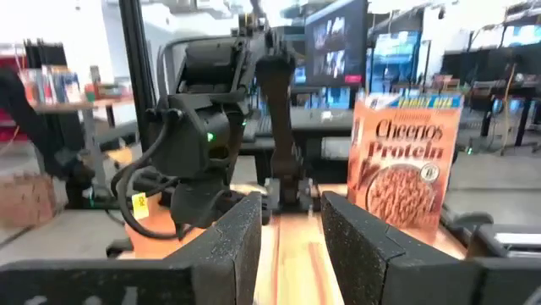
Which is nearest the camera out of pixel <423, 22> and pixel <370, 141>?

Pixel <370, 141> sits closer.

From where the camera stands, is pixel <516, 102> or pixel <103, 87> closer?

I'd say pixel <103, 87>.

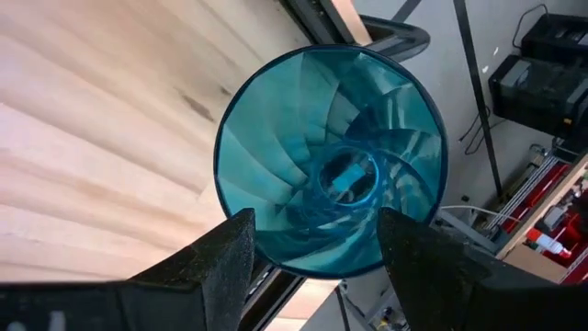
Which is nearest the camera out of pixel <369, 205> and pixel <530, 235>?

Pixel <369, 205> sits closer.

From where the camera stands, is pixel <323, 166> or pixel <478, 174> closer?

I'd say pixel <323, 166>.

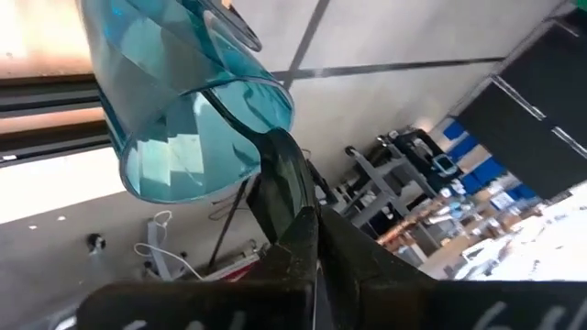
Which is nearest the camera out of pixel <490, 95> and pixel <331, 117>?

Pixel <331, 117> sits closer.

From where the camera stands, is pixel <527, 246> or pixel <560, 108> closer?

I'd say pixel <560, 108>.

